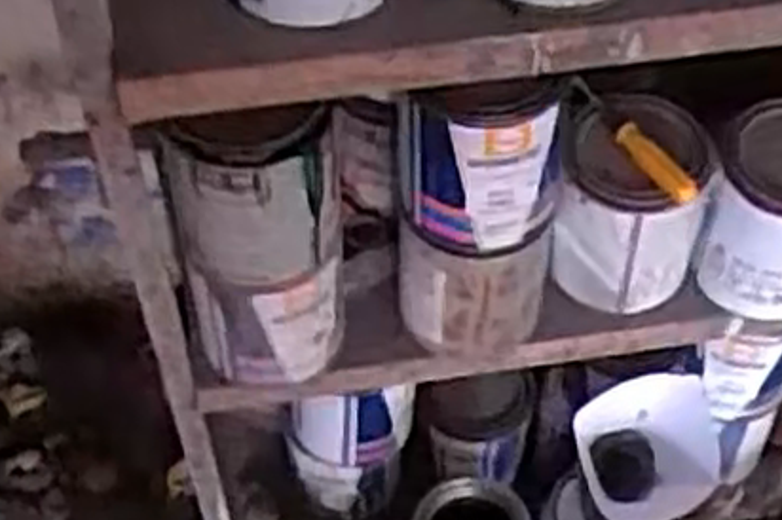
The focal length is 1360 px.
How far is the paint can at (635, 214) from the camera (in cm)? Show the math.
Opposite edges: (631, 93), (631, 315)
Physical size ≈ 16.6 cm
Apparent size = 315 − 93 = 222 px
Depth = focal length × physical size ÷ apparent size = 1360 × 16.6 ÷ 222 = 101.7 cm
